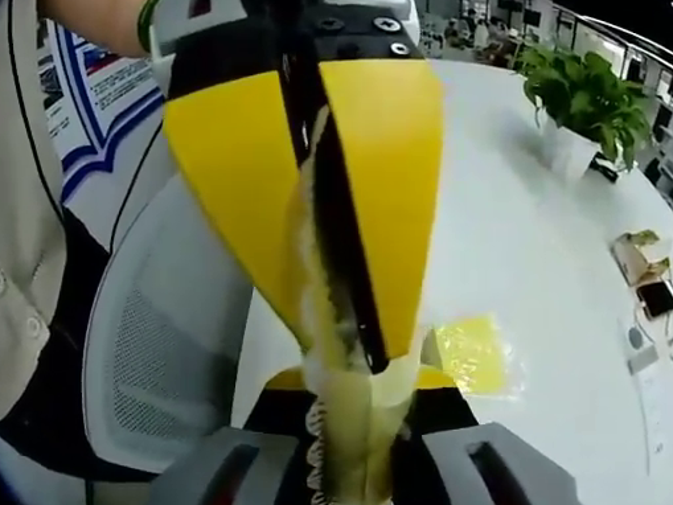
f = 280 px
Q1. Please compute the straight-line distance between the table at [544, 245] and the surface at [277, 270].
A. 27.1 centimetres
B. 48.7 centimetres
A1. B. 48.7 centimetres

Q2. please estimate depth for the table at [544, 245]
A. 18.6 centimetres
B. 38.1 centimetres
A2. B. 38.1 centimetres

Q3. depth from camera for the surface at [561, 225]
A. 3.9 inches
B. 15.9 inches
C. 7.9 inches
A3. B. 15.9 inches

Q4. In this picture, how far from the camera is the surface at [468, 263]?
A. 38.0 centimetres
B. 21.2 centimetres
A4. A. 38.0 centimetres

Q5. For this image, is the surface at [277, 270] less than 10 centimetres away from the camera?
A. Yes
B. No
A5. A. Yes

